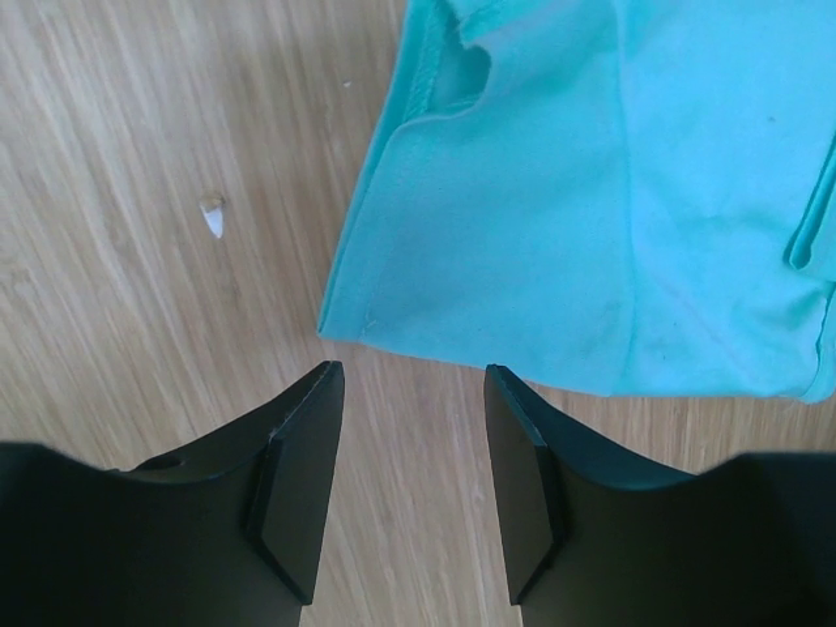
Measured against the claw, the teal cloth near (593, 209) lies right.
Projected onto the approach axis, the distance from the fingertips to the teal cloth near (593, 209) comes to 8 cm.
